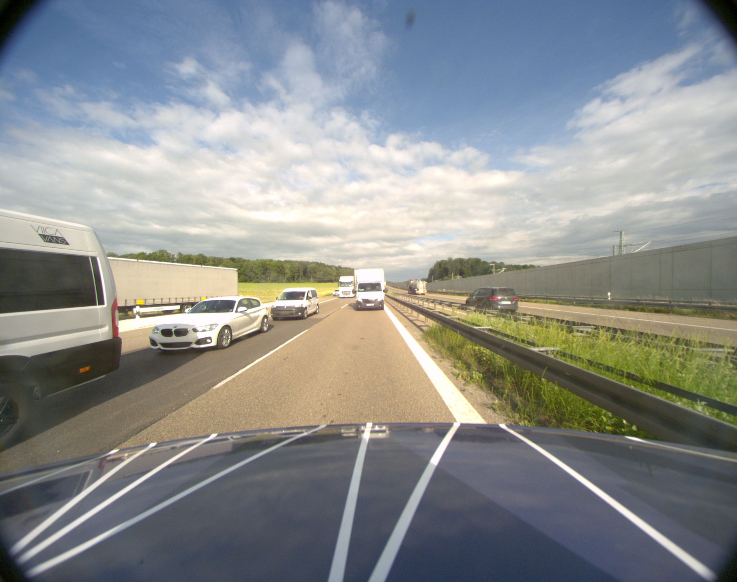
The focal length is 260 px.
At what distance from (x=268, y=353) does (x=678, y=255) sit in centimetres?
3153

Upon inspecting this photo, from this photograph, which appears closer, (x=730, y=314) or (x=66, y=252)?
(x=66, y=252)

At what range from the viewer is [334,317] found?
1562 centimetres

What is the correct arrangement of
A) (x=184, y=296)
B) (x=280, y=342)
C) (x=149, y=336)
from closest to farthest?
(x=149, y=336)
(x=280, y=342)
(x=184, y=296)

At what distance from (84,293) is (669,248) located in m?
34.2

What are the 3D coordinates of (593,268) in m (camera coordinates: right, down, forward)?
(25.18, -2.83, 29.13)

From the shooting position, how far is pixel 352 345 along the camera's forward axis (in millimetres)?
7633

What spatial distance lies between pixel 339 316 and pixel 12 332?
523 inches

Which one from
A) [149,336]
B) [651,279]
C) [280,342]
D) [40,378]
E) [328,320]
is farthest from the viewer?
[651,279]

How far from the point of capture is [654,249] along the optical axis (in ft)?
74.7

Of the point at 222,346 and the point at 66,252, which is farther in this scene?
the point at 222,346

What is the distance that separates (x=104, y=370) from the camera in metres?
3.59

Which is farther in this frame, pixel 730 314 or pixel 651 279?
pixel 651 279

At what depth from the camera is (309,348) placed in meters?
7.51

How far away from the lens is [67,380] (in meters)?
3.15

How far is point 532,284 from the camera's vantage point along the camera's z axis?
40.2m

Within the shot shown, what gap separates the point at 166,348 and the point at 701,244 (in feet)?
109

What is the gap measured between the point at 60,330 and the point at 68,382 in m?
0.65

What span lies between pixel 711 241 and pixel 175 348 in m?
32.8

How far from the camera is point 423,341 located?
7986mm

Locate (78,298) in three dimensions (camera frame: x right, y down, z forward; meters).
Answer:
(-3.71, 0.05, 3.30)

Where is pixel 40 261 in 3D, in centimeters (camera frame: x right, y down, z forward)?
(-379, -37, 298)

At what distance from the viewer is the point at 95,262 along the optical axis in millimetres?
3624
